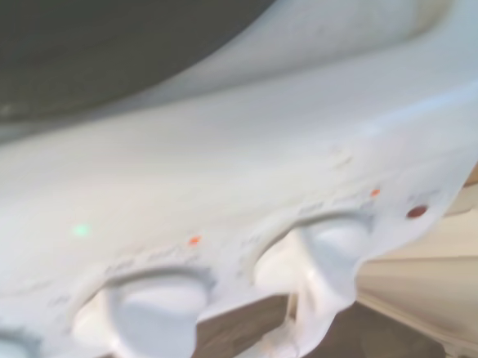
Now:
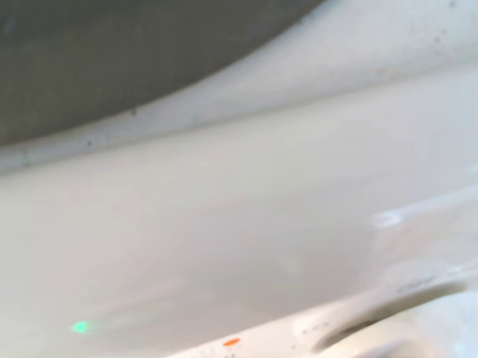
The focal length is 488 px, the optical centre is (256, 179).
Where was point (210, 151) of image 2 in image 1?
[172, 116]
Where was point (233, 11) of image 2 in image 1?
[184, 42]
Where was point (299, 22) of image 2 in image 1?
[223, 47]
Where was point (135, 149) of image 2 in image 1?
[132, 115]
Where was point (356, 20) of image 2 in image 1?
[256, 45]
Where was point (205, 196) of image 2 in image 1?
[169, 139]
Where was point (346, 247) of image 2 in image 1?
[250, 169]
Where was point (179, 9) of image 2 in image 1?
[155, 43]
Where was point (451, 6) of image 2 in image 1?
[313, 35]
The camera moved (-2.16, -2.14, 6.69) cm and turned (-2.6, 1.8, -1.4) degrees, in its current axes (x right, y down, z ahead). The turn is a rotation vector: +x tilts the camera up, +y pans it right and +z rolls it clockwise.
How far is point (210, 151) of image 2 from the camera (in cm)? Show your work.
Match in image 1: (172, 116)
Lens distortion: small
With the camera's turn undone = (172, 116) rotated by (2.6, -1.8, 1.4) degrees = (157, 91)
Parallax in y = 91 - 151 = -60 px
Pixels from centre = 91 - 179 = -88 px
Depth = (focal length * move down - pixels from centre * move ahead) / parallax = (488 * (-2.14) - (-88) * 6.69) / (-60) = (-1044.32 - (-588.72)) / (-60) = -455.6 / (-60) = 7.6 cm
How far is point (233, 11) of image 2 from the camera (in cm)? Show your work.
Match in image 1: (184, 42)
Lens distortion: small
With the camera's turn undone = (184, 42) rotated by (2.6, -1.8, 1.4) degrees = (171, 15)
Parallax in x = 171 - 233 = -62 px
Pixels from centre = 171 - 256 = -85 px
Depth = (focal length * move right - pixels from centre * move ahead) / parallax = (488 * (-2.16) - (-85) * 6.69) / (-62) = (-1054.08 - (-568.65)) / (-62) = -485.43 / (-62) = 7.8 cm
